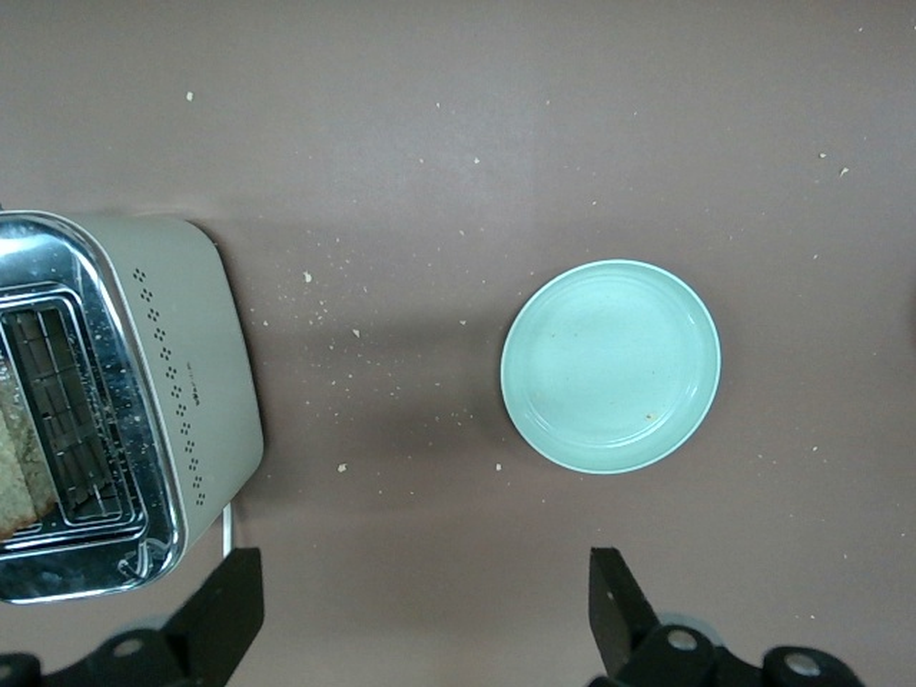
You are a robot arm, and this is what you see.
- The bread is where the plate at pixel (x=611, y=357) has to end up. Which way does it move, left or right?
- Left.
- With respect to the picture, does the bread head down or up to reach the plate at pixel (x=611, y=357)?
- Up.
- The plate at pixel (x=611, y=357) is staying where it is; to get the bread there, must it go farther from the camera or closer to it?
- Farther.
